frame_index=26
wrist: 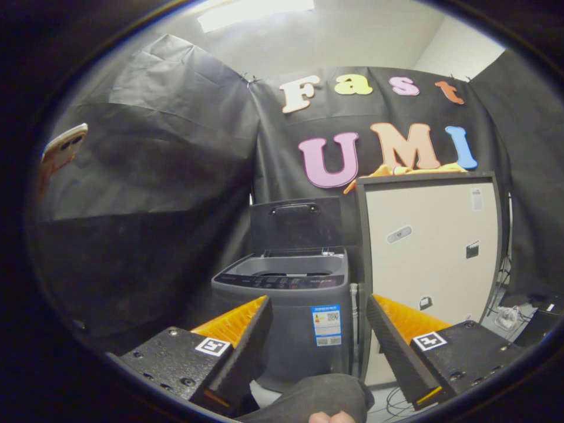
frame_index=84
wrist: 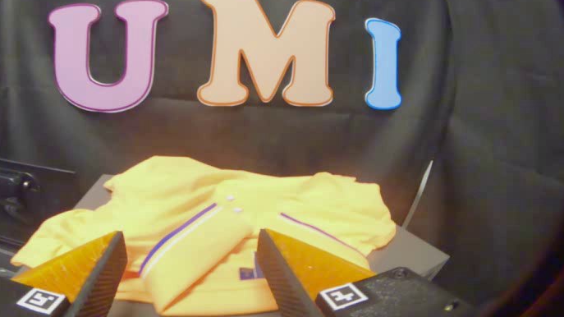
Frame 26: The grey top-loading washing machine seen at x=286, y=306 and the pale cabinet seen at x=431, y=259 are 32.9 centimeters apart.
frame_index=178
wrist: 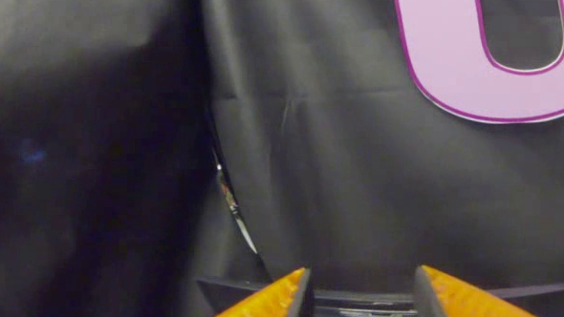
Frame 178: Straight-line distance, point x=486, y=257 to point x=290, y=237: 29.3 centimeters.
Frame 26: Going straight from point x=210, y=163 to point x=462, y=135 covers 124.2 centimeters.
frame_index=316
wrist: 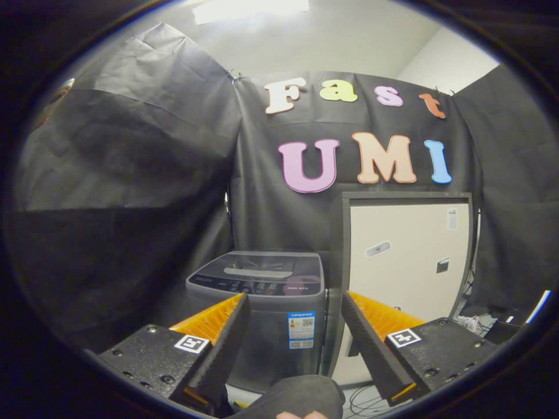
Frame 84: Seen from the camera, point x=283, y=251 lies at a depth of 12.9 centimeters.
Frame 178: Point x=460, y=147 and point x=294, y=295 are 32.1 centimeters apart.
